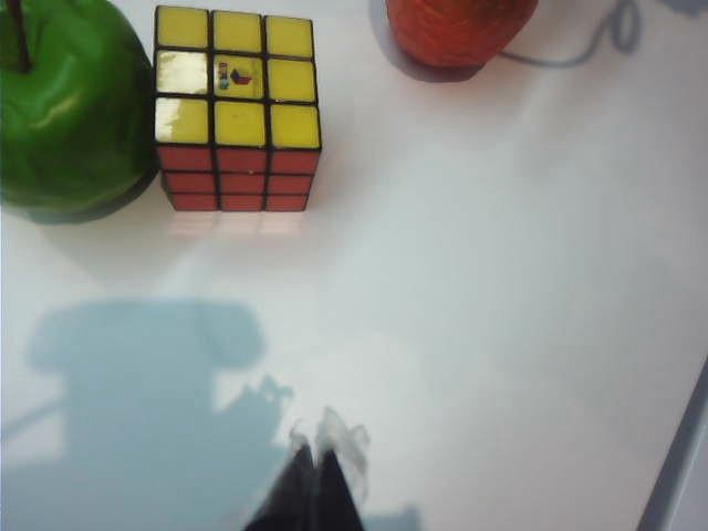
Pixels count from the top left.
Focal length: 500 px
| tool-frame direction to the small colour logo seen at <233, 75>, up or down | up |
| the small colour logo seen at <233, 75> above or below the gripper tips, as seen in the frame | above |
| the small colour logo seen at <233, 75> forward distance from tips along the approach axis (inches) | 5 |
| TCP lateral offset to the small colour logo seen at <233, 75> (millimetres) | 38 left |
